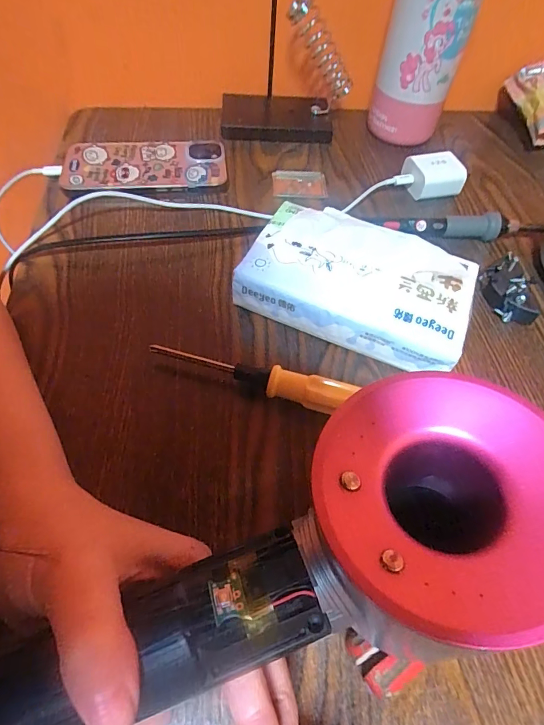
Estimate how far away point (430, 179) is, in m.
0.361
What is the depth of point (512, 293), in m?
0.289
